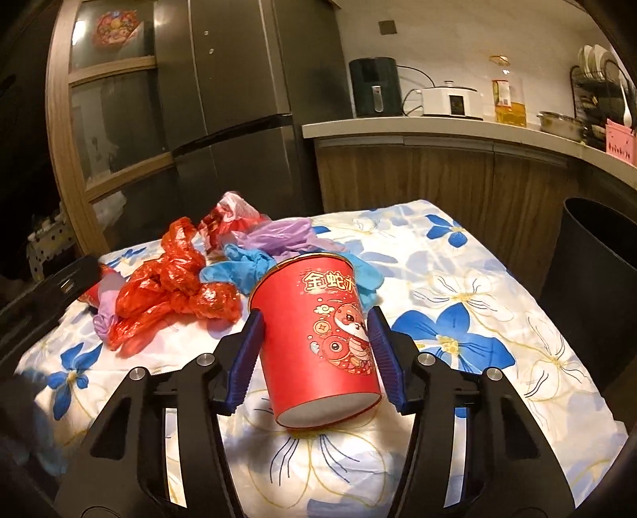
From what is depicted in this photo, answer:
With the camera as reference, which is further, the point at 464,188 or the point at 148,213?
the point at 148,213

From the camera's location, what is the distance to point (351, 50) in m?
0.957

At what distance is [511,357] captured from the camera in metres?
0.124

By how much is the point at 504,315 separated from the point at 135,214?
1374 mm

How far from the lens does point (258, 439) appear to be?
109 mm

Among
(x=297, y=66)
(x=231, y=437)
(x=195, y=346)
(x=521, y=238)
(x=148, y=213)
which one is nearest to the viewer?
(x=231, y=437)

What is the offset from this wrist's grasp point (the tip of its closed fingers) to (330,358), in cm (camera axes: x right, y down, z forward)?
(0.5, 0.9, -3.0)

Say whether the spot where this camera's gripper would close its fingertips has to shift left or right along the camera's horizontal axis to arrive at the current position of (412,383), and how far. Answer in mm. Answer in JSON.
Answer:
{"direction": "right", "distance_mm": 31}

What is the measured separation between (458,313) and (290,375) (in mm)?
156

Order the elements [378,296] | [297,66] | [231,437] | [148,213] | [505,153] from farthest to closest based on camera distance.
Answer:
[148,213], [297,66], [505,153], [378,296], [231,437]

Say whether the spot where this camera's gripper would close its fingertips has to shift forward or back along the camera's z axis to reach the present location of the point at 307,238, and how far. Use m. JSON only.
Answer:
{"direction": "forward", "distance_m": 0.114}

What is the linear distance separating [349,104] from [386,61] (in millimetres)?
348

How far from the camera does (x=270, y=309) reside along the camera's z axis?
0.126 meters

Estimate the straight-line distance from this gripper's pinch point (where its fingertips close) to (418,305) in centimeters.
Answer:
11.0

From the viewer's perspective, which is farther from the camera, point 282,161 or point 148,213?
point 148,213

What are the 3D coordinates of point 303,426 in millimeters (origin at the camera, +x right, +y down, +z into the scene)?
(-6, 93, 106)

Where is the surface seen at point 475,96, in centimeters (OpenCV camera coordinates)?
(63.3, -62.2, 64.6)

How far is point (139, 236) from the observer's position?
100.9cm

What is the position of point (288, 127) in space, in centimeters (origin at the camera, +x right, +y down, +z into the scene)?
(-9.0, -41.2, 71.5)

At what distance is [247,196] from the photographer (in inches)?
35.25

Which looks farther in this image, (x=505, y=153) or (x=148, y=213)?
(x=148, y=213)

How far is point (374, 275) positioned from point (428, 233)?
0.178 metres

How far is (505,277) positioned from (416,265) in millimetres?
110

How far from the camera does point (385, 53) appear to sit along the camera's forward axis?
0.896m

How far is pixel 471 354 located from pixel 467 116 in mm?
929

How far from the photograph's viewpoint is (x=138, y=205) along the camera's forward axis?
97.9 centimetres

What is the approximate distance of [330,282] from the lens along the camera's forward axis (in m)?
0.130
